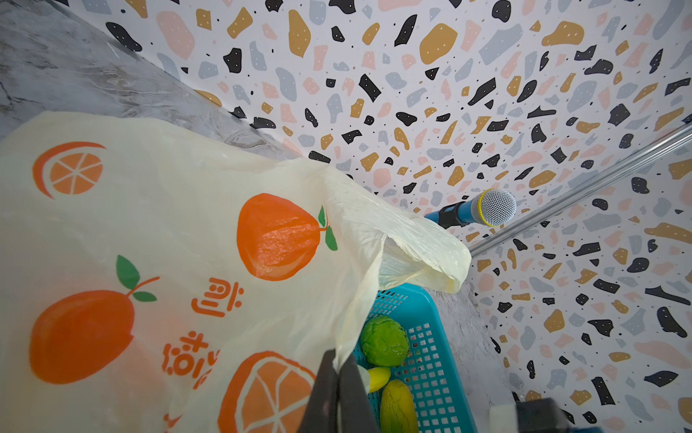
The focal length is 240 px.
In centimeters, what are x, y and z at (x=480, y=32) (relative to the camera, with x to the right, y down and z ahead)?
(24.9, -32.7, 43.5)

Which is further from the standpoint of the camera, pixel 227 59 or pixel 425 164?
pixel 425 164

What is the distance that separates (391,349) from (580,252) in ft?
2.29

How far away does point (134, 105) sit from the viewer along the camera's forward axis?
359 mm

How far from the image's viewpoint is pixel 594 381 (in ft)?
1.92

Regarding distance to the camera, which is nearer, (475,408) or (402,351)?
(402,351)

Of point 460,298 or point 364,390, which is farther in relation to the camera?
point 460,298

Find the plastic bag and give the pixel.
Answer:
[168,224]

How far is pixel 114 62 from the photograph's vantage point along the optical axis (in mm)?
374

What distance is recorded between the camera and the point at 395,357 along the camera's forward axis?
0.35 m

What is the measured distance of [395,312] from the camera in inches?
16.59

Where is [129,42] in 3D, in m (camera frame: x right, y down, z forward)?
(-0.365, -0.299, 0.418)

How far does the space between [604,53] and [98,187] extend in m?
0.79

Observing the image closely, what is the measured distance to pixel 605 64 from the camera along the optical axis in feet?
1.57

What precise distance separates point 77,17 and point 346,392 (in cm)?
63.0

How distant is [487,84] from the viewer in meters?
0.50

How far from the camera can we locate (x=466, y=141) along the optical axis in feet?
1.94

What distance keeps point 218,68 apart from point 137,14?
12.4cm
